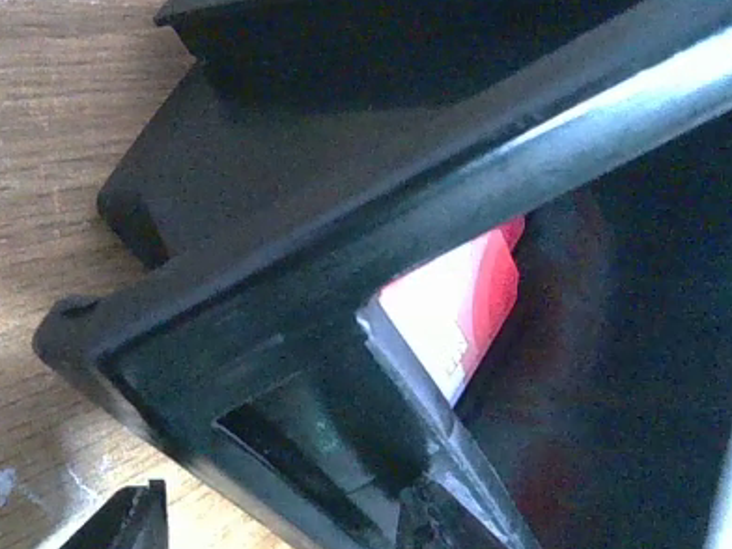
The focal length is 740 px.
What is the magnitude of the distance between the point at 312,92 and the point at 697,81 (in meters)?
0.041

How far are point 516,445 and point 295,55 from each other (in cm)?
10.1

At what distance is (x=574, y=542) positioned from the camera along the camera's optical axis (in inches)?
5.62

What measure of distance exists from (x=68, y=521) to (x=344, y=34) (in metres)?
0.073

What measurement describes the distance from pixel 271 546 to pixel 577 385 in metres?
0.073

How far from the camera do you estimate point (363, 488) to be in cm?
8.7

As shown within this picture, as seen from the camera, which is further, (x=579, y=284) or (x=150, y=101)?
(x=579, y=284)

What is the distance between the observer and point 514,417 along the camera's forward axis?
163 mm

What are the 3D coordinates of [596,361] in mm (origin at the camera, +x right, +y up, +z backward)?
(49, -19, -165)

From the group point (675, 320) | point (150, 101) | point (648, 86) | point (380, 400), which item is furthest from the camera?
point (675, 320)

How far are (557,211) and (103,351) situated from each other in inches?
6.06

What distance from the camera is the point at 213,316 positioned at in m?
0.060

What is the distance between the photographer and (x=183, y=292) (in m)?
0.060

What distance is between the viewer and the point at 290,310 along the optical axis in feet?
0.205

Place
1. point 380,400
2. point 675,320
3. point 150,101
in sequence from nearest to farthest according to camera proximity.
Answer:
point 380,400 → point 150,101 → point 675,320

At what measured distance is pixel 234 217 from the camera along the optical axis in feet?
0.249

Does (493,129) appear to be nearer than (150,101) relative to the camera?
Yes

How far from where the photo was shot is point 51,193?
0.090 m

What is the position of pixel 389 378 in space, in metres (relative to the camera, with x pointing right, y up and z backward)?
(0.002, -0.010, -0.075)

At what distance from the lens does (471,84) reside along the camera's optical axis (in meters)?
0.071

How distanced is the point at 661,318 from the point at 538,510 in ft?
0.164

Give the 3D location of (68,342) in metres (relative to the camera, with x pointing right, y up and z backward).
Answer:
(-0.026, -0.006, -0.061)
